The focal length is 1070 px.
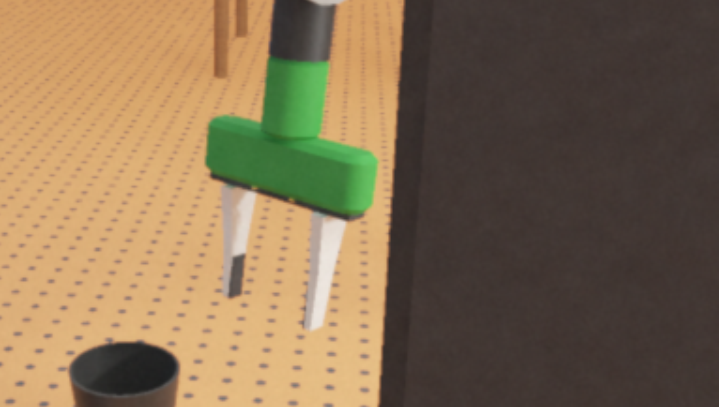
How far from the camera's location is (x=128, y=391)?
2.826 ft

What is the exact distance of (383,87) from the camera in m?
2.074

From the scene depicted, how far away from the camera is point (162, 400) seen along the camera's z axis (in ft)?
2.608

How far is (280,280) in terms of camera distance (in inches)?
48.67

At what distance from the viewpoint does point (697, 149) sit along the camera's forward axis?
33.0cm
